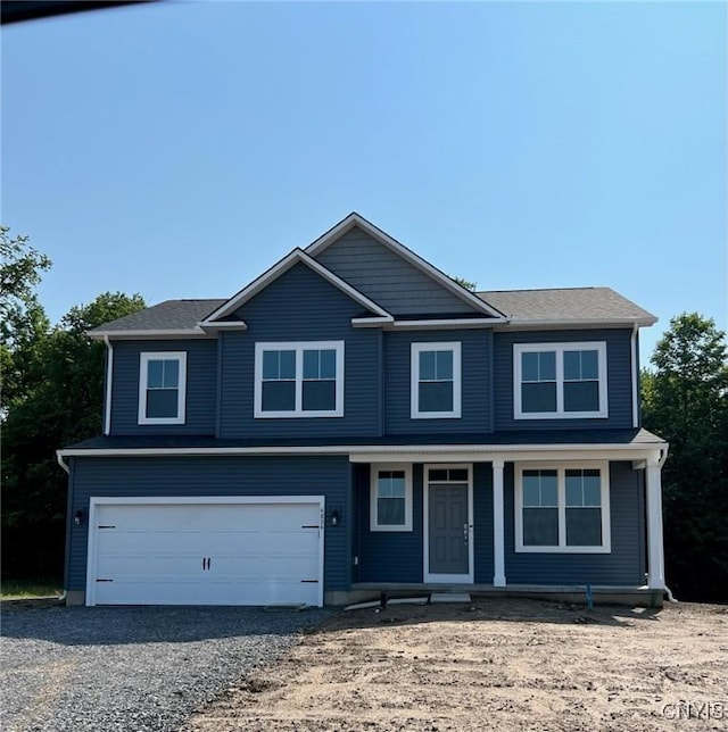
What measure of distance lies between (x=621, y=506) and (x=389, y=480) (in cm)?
441

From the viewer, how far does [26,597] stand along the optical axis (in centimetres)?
1998

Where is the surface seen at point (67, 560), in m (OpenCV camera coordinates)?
(-5.59, 3.68, 16.77)

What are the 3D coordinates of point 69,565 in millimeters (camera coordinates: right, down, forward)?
(-5546, 3765, 16766)

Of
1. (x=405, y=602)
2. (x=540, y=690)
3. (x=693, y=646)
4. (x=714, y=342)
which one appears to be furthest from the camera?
(x=714, y=342)

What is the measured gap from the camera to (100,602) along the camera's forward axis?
54.9 feet

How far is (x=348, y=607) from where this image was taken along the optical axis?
613 inches

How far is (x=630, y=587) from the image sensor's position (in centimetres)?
1598

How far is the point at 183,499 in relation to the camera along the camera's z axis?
1675 cm

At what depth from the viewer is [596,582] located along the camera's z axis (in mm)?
16297

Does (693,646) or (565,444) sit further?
(565,444)

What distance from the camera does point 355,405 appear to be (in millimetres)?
17000

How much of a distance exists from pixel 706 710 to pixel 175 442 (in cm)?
1172

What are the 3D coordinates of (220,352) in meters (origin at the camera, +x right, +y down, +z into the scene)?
(-2.85, -0.26, 17.58)

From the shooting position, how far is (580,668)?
9117 mm

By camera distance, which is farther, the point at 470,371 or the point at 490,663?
the point at 470,371

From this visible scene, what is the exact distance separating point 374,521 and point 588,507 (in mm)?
4077

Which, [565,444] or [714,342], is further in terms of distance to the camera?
[714,342]

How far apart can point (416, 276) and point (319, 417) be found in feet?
11.5

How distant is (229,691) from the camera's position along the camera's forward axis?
8.29 metres

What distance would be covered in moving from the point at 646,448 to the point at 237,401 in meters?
7.68

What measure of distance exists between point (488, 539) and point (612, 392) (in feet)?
12.1

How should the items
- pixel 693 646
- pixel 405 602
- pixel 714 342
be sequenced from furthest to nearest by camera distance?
pixel 714 342 > pixel 405 602 > pixel 693 646
